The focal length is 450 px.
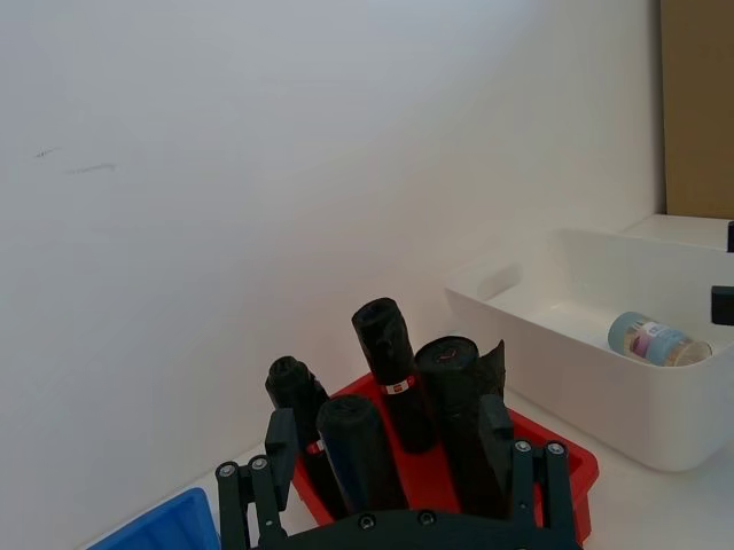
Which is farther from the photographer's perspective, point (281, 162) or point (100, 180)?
point (281, 162)

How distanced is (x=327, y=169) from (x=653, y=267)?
1.245ft

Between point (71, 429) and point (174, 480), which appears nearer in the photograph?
point (71, 429)

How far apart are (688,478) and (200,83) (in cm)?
55.3

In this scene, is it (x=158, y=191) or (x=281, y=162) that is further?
(x=281, y=162)

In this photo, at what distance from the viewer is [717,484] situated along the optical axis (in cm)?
34.4

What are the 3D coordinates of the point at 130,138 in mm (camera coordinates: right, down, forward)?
(-225, -123, 423)

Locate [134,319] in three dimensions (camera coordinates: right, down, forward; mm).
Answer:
(-235, 51, 451)

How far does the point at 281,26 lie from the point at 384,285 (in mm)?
321

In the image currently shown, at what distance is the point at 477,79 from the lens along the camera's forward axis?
23.75 inches

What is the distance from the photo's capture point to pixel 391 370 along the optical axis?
0.407 meters

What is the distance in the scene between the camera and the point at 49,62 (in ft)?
1.266

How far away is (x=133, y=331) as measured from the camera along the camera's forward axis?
1.485 ft

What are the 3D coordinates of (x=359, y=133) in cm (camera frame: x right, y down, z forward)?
(-1.1, -16.0, 53.5)

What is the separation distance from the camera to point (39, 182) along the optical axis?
396 millimetres

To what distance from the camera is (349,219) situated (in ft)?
1.800

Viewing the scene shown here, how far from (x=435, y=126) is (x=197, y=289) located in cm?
35.3

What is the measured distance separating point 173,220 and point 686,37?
0.806 m

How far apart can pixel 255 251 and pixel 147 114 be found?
170 mm

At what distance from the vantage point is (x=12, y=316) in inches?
15.81

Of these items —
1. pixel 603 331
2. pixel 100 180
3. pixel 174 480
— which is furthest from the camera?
pixel 603 331

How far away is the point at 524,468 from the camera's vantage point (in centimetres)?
15.2

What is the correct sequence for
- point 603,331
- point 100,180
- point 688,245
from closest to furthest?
point 100,180 < point 688,245 < point 603,331
